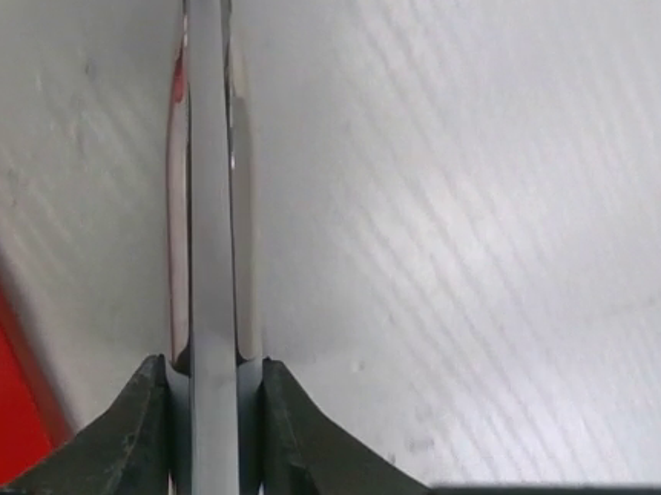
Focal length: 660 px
[request] How far is the point at (422, 22) from me, looking through this camera in inches? Spell it out.
[reply] Five inches
[request] how far the point at (422, 22) from the point at (108, 273)
(in inches) Spell it out.
[reply] Three inches
[request] Can you tell how far the point at (485, 382) is from the camera in inches? Spell it out.
[reply] Six inches
[request] Is distance camera to the point at (108, 273) smaller than 9.5 inches?
[reply] Yes
[request] What distance is the point at (77, 233) from the camera at in inches? Spell it out.
[reply] Five inches
